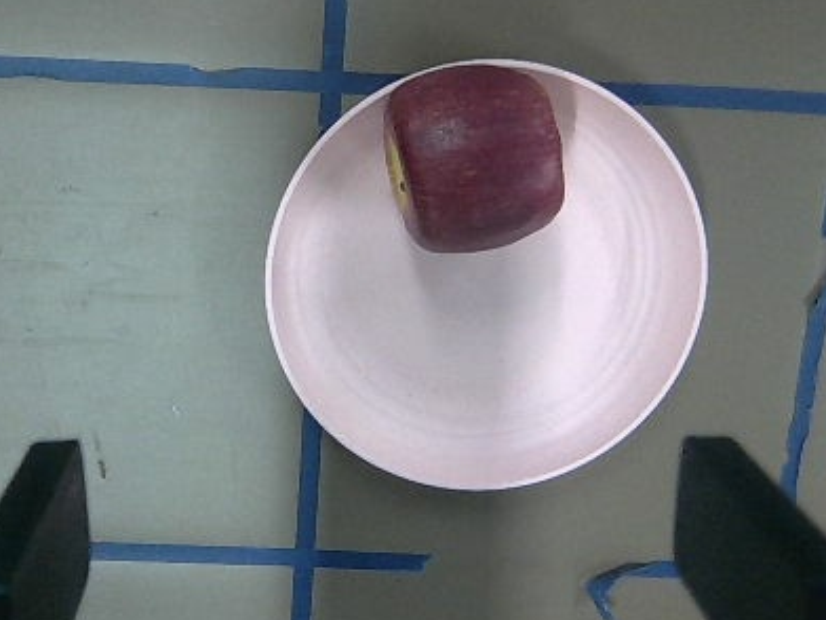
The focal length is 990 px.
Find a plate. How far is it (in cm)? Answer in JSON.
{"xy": [475, 370], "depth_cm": 47.3}
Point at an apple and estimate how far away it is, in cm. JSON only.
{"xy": [470, 127], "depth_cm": 37.7}
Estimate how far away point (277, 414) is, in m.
0.482
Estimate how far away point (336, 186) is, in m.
0.445
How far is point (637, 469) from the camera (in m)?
0.490
